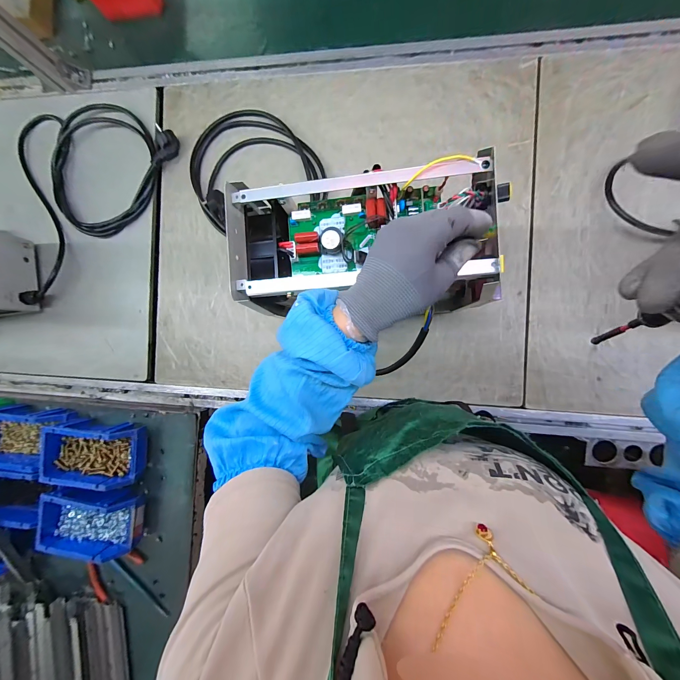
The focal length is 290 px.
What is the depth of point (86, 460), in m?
0.507
